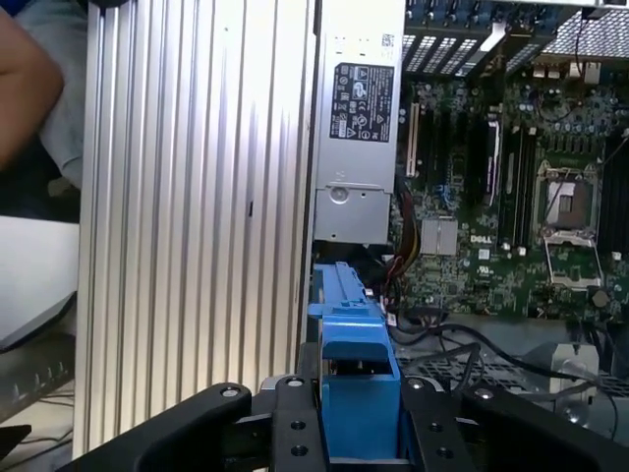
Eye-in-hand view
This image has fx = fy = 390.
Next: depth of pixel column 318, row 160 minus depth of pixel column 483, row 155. -0.089m
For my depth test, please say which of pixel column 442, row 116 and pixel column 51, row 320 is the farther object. pixel column 51, row 320
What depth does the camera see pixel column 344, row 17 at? 0.319m
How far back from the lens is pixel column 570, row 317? 0.474m
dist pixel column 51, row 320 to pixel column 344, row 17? 0.560m
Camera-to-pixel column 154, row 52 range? 0.490m
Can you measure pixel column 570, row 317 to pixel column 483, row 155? 0.239m
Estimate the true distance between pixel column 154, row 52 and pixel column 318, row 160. 0.319m
